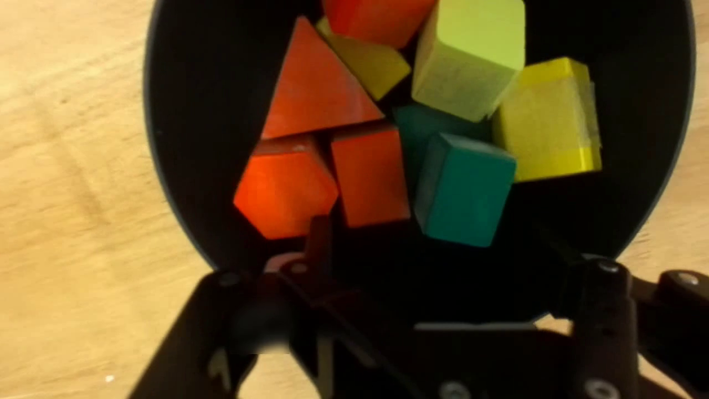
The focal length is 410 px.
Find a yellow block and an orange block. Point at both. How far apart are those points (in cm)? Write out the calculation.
Yellow block: pixel (548, 122), depth: about 14.0 cm
Orange block: pixel (285, 192), depth: about 15.1 cm
Difference in the image plane: about 9.5 cm
Depth difference = 15.1 - 14.0 = 1.1 cm
Total distance = sqrt(difference in the image plane^2 + depth difference^2) = sqrt(9.5^2 + 1.1^2) = 9.6 cm
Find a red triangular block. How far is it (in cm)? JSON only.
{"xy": [318, 92], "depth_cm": 14.7}
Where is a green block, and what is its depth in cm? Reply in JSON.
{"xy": [468, 192], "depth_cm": 13.3}
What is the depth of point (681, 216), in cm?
20.7
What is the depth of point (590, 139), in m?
0.14
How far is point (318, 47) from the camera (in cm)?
14.3
